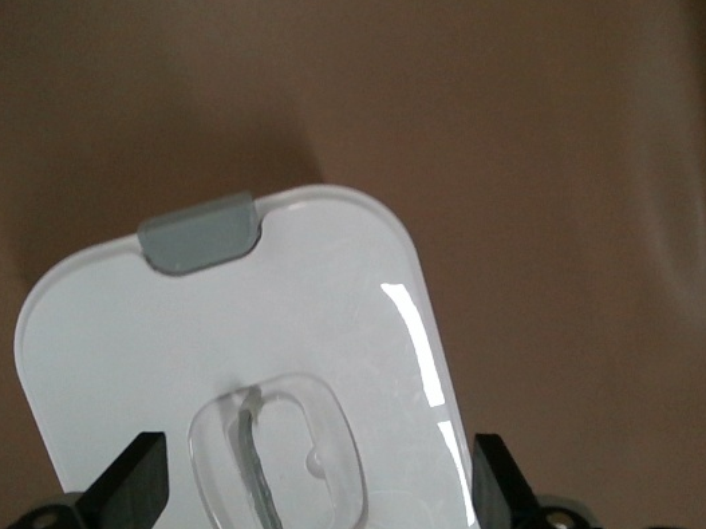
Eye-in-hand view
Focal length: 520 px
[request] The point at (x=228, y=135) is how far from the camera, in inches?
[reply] 16.8
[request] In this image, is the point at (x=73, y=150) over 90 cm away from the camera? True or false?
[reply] False.
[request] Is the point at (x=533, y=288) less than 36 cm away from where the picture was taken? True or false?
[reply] False.
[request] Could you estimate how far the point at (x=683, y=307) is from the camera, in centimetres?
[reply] 54.1
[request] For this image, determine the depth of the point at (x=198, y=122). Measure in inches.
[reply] 16.5
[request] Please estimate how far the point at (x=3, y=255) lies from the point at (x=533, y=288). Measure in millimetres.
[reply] 458
